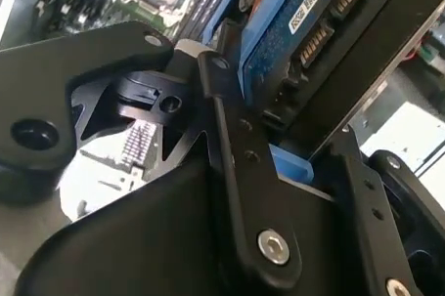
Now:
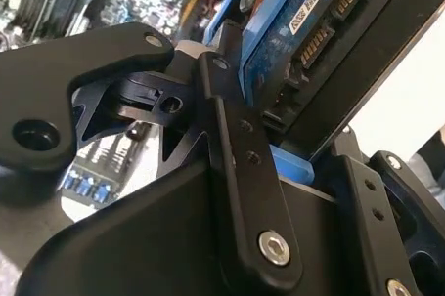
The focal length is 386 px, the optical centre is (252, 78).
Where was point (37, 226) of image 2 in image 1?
on the gripper
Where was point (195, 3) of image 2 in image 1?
hidden
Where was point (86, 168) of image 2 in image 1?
hidden
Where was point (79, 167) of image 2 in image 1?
hidden
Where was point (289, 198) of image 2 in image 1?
on the gripper
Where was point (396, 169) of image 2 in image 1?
on the gripper
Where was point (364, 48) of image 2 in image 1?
moved
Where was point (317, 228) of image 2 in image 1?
on the gripper
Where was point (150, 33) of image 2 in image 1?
on the gripper
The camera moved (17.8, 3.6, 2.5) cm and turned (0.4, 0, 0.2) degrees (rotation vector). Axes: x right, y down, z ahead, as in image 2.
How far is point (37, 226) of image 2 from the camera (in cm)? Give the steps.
Match in image 1: it moves with the camera, so can't triangulate
Estimated depth ~ 6.0 cm
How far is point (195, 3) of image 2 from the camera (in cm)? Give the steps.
Match in image 1: hidden, so can't triangulate
Estimated depth ~ 38.5 cm
